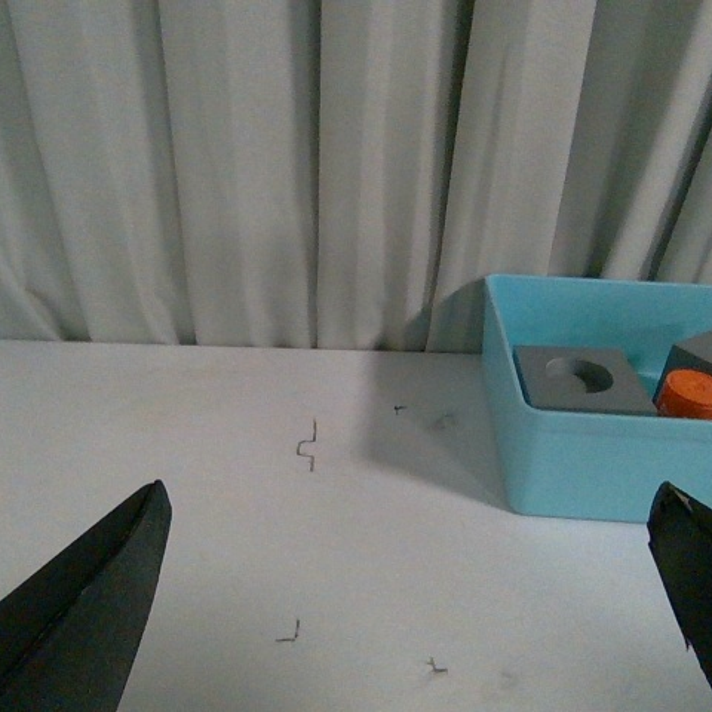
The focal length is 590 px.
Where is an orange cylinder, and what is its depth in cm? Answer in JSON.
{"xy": [691, 393], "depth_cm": 46.3}
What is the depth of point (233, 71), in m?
0.491
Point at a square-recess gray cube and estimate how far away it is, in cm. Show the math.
Position in the image: (562, 377)
Opposite edges: (521, 377), (640, 382)
Size in the image = sqrt((640 - 521)^2 + (382 - 377)^2) = 119 px
Physical size: about 9.3 cm
Distance from the camera = focal length * physical size / size in the image = 590 * 9.3 / 119 = 46.1 cm
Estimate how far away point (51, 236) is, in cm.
59.8
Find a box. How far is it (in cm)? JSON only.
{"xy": [579, 466], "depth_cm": 41.6}
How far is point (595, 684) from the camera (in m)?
0.342
